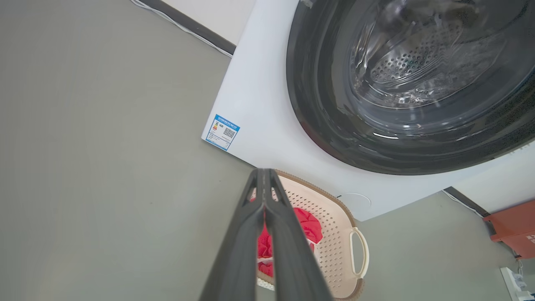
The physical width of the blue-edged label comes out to 3 inches.
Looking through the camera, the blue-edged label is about 21 inches away.
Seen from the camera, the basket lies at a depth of 20 inches.
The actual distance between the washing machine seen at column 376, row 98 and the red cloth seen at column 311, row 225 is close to 12 inches.
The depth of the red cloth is 18 inches.
